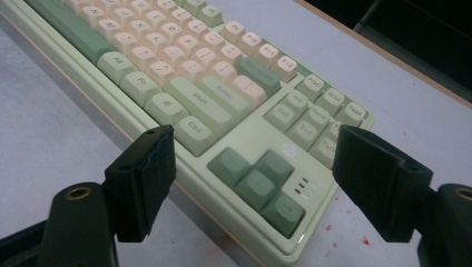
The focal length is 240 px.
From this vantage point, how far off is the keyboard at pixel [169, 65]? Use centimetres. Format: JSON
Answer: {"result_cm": 17.3}
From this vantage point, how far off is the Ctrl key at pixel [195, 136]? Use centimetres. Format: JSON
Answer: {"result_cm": 13.7}
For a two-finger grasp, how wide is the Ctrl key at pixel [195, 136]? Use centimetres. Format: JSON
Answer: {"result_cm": 2.2}
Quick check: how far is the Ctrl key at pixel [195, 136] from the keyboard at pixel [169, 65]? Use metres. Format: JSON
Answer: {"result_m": 0.066}
